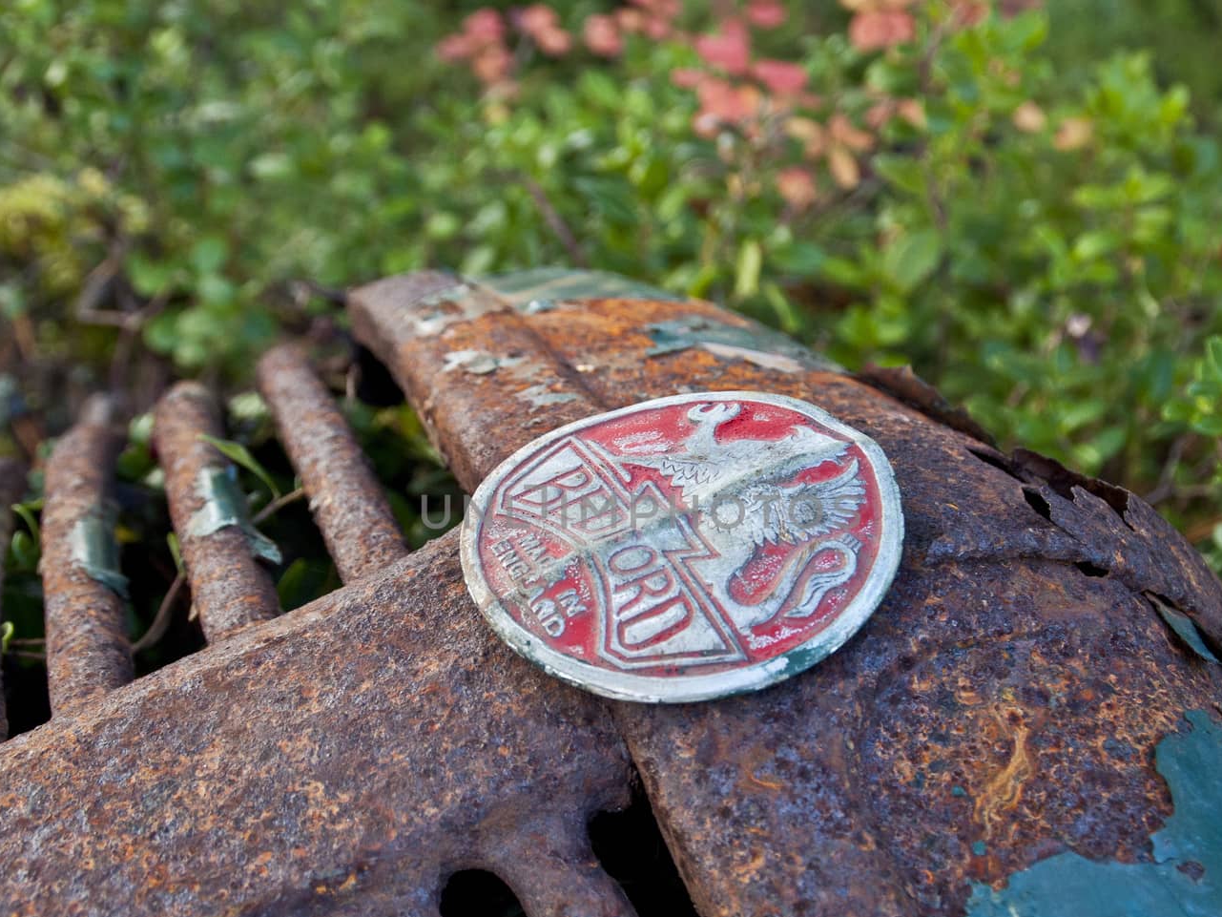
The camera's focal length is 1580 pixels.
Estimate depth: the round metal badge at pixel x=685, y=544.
245 mm.
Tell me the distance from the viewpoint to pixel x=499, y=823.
234 mm.
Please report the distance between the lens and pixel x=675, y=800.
226 mm.
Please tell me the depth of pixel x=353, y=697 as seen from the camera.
242 mm.
